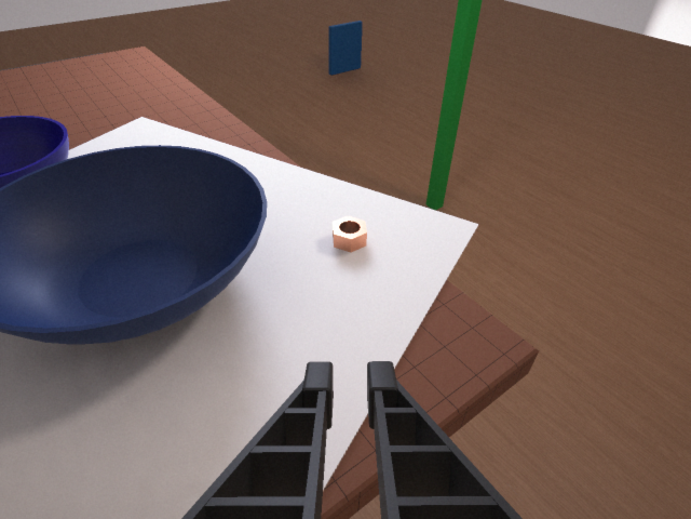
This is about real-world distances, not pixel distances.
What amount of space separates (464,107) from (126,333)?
2714 millimetres

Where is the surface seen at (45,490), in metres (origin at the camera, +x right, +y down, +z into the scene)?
(-0.142, 0.110, 0.216)

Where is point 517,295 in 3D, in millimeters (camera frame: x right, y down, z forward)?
(572, 120, 1511)

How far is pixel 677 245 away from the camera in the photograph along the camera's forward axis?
1.72 m

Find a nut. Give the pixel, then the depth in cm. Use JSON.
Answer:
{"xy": [349, 240], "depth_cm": 34.3}

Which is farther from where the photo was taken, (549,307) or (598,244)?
(598,244)

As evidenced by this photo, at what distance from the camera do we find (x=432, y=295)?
0.32m

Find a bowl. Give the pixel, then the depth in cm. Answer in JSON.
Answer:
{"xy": [123, 241], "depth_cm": 34.9}

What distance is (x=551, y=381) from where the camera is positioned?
4.148 feet

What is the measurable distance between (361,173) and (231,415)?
190.0 cm

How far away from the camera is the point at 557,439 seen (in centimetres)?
113.7

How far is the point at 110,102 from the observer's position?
560 mm

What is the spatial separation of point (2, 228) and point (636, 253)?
1901mm

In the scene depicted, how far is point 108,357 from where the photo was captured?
0.900 ft

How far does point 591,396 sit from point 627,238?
0.81m

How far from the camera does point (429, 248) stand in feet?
1.17

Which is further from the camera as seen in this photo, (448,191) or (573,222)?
(448,191)

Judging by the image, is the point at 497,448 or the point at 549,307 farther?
the point at 549,307

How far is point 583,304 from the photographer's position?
148.7cm
